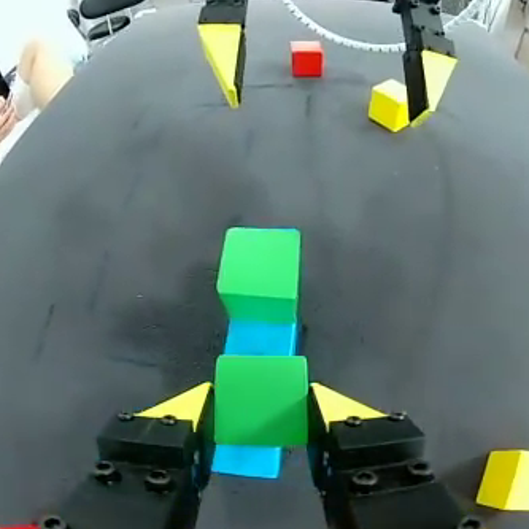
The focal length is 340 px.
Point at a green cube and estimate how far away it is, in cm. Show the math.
Location: (261, 262)
Opposite edges: (257, 319), (259, 229)
Apparent size = √((259 - 257)² + (319 - 229)²) = 90 px
Actual size ≈ 3.8 cm
Depth = focal length × actual size / apparent size = 340 × 3.8 / 90 = 14.4 cm
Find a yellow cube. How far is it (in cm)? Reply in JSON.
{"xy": [388, 107], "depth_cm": 23.6}
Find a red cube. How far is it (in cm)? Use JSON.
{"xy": [305, 54], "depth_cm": 28.3}
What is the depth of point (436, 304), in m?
0.176
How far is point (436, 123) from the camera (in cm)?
25.7
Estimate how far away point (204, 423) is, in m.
0.089
